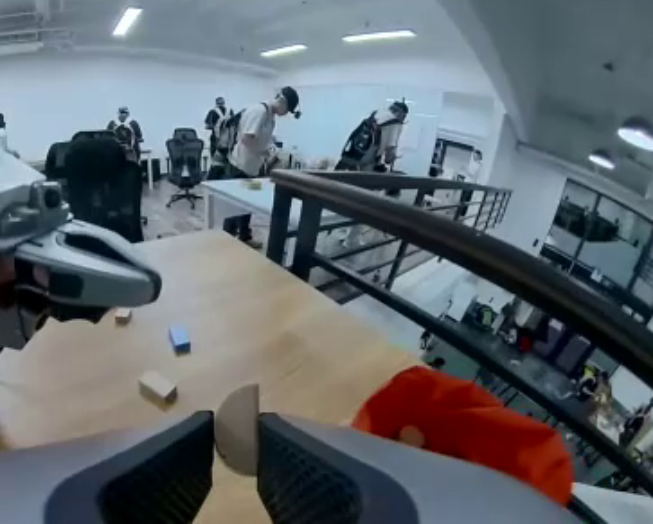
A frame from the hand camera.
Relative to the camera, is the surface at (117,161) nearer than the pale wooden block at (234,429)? no
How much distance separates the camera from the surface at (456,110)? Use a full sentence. The distance between the lens and the surface at (456,110) is 454.1 cm.
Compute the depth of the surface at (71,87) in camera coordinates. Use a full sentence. The surface at (71,87) appears at a camera distance of 296.5 cm.
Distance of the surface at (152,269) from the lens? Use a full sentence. The scene depth at the surface at (152,269) is 17.7 cm.
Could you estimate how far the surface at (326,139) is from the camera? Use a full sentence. The camera's distance to the surface at (326,139) comes out to 571.5 cm.
